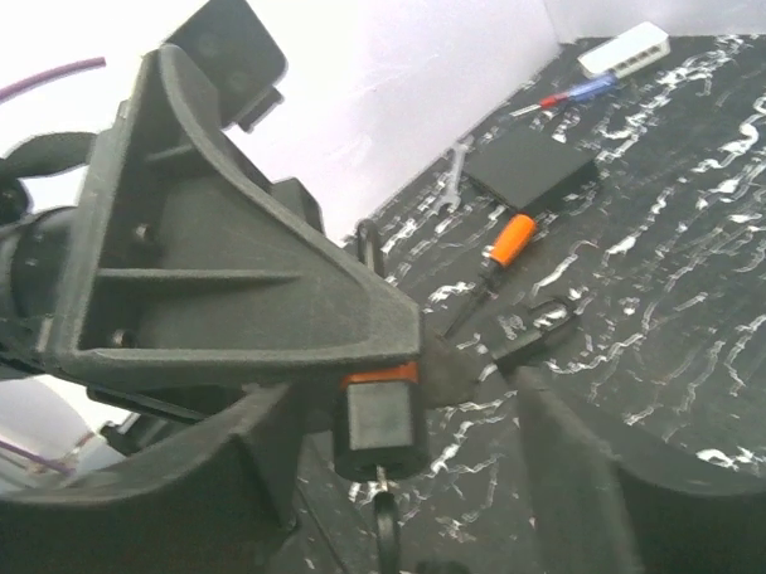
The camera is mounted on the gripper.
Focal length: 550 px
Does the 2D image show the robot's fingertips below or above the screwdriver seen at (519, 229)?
below

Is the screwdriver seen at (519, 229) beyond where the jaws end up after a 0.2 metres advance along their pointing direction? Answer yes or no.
yes

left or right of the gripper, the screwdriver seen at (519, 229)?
right

